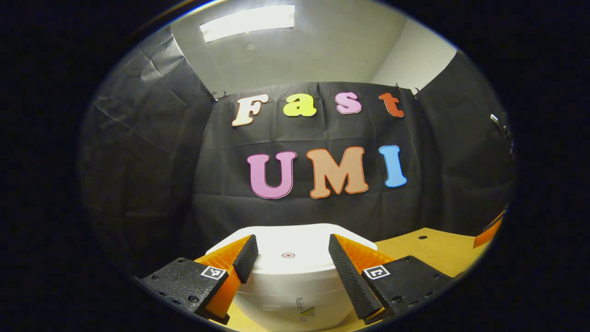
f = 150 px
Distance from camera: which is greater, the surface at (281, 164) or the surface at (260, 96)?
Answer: The surface at (260, 96)
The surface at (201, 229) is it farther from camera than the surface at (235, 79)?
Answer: No
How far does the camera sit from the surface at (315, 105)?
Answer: 929 millimeters
